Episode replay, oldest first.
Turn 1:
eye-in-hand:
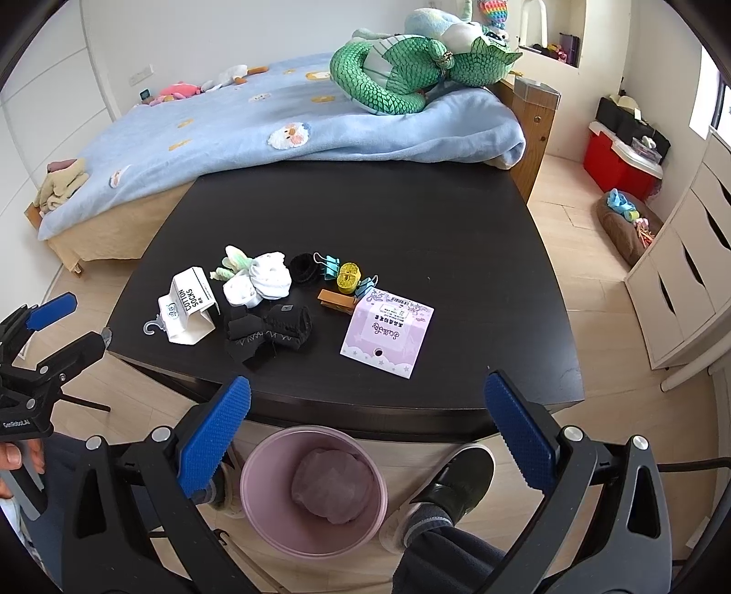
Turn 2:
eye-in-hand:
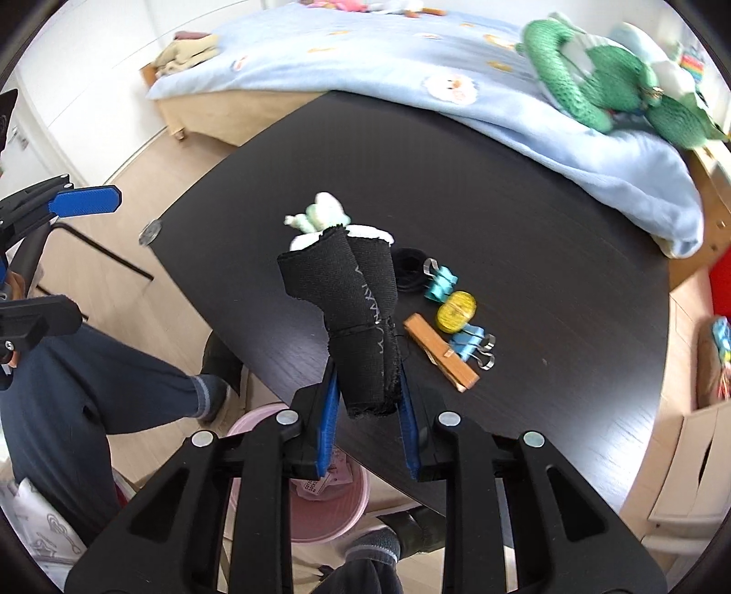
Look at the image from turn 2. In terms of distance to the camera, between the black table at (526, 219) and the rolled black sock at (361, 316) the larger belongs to the black table.
